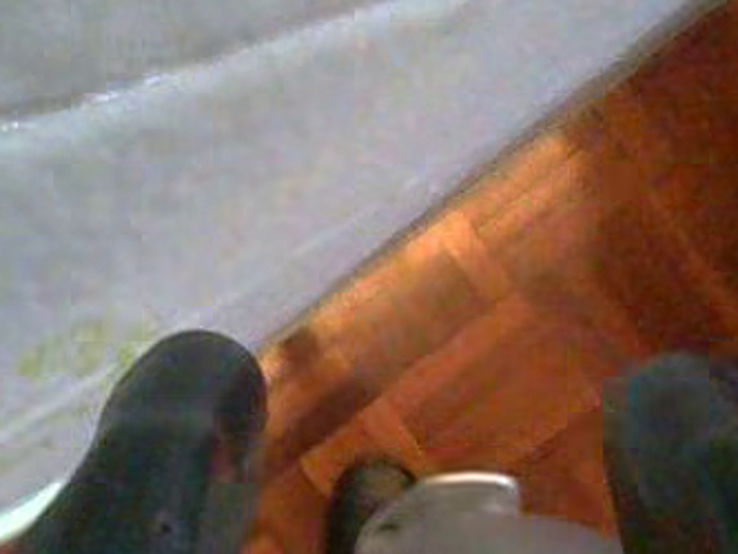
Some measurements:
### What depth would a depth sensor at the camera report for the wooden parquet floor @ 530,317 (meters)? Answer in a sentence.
Along the camera's viewing axis, the wooden parquet floor @ 530,317 is 0.666m out.

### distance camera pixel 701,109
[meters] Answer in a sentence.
From the look of it, pixel 701,109 is 0.678m from the camera.

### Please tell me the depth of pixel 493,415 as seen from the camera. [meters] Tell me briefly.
The range from the camera to pixel 493,415 is 0.658m.

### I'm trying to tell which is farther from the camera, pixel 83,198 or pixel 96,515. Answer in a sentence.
Out of pixel 83,198 and pixel 96,515, the one further from the camera is pixel 83,198.

